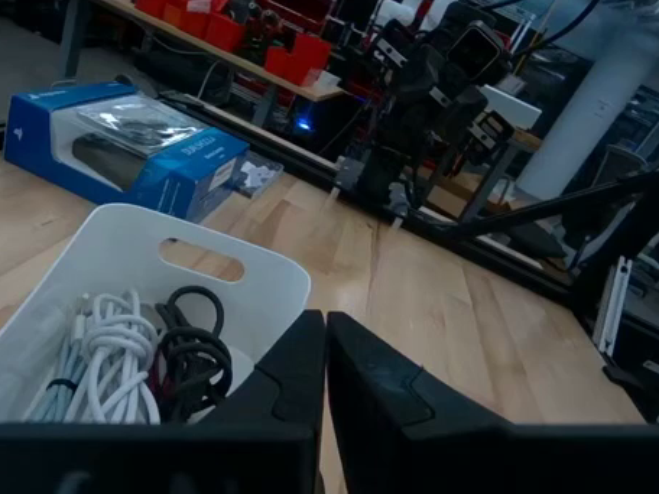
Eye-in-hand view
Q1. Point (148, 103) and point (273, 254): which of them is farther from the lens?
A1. point (148, 103)

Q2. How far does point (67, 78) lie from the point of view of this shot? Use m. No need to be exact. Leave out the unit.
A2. 3.34

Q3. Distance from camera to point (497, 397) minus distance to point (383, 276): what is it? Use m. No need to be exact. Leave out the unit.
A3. -0.12

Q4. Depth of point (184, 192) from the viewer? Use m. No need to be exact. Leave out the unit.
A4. 0.42

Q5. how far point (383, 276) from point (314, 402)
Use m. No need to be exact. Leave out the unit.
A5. 0.51

